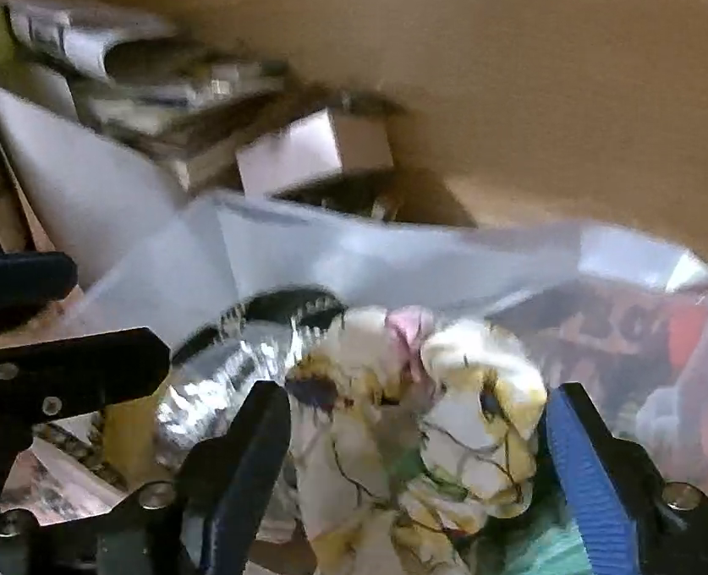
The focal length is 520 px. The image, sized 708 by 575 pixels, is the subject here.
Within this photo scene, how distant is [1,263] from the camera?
0.505ft

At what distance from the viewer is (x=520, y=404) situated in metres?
0.123

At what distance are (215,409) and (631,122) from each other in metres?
0.252

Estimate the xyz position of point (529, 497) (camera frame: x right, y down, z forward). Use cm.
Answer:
(4.2, 5.3, 11.7)

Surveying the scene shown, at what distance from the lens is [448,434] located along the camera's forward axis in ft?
0.410

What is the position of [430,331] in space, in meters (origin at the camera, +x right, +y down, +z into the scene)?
(0.022, 0.013, 0.153)

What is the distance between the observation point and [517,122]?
28.5 cm

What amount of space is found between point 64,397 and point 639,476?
11.9 centimetres

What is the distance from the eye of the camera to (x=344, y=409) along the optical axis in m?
0.145

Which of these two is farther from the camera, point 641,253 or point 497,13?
point 641,253

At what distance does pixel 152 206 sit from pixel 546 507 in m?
0.255

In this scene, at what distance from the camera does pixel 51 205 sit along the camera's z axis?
26.8 centimetres

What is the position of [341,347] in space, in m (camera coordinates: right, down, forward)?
(-0.004, 0.018, 0.161)

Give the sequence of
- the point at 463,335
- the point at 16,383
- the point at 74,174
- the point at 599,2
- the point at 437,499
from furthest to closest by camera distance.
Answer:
the point at 74,174, the point at 599,2, the point at 463,335, the point at 437,499, the point at 16,383

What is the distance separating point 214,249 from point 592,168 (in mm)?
224

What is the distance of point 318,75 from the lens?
0.333 meters

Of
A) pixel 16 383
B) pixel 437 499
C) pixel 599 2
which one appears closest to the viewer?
pixel 16 383

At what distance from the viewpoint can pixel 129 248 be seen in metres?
0.287

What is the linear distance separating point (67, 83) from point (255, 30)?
13.9cm

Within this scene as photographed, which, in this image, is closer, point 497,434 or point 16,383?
point 16,383

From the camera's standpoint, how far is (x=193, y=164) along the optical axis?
0.292 m

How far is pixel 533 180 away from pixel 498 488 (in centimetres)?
23.2

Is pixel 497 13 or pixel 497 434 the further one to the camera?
pixel 497 13
